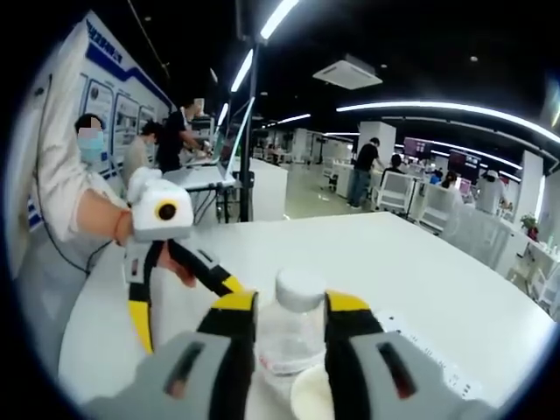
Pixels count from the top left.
[request] The spot at (x=260, y=166) — depth? Use metres. Just the number.
[reply] 2.13
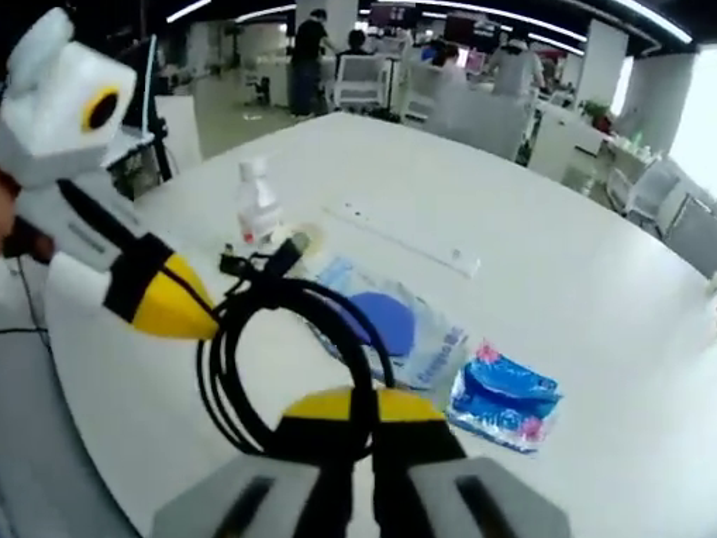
[request] The spot at (x=165, y=183) — depth? Use metres. Just the number.
[reply] 0.64
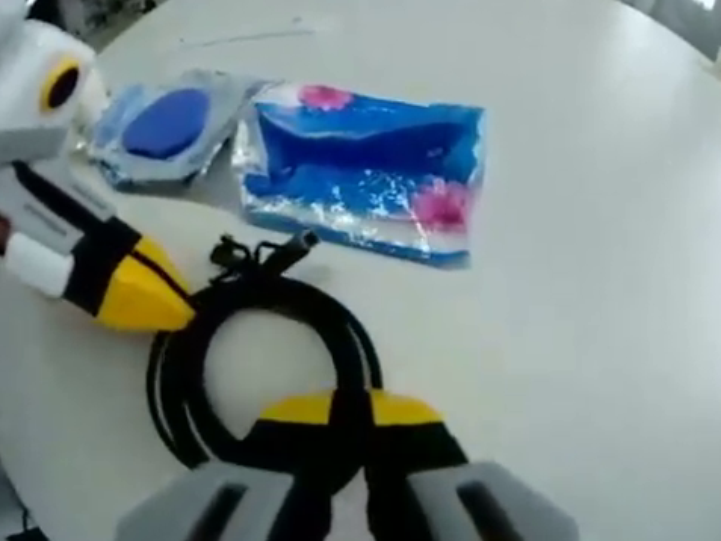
[request] The spot at (x=544, y=265) — depth? Use metres. Just the number.
[reply] 0.14
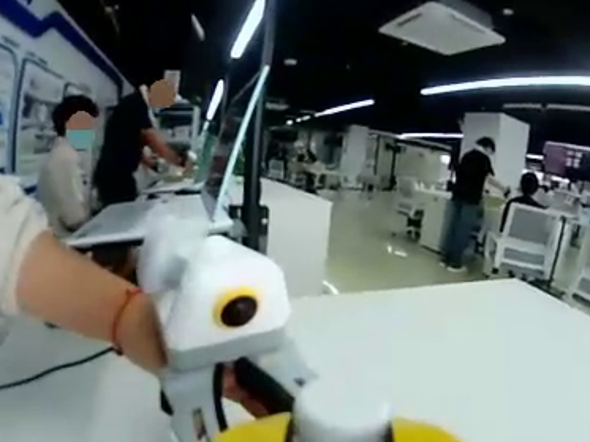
[request] The spot at (x=416, y=32) — depth? Use metres. Just the number.
[reply] 2.78
